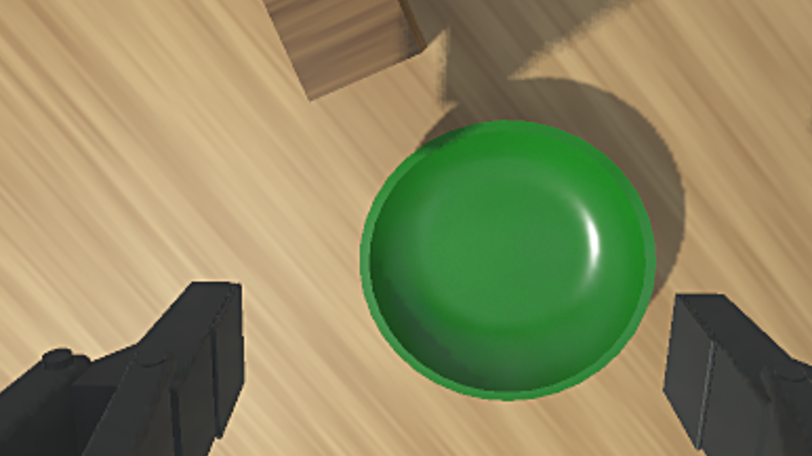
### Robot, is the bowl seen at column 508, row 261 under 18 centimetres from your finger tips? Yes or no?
yes

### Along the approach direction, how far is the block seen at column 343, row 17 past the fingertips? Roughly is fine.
5 centimetres along the approach axis.

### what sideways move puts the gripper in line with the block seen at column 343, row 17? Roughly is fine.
Probably 3 centimetres left.

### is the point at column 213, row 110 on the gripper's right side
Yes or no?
no

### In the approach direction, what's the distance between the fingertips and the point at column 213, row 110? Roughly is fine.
9 centimetres in the pointing direction.

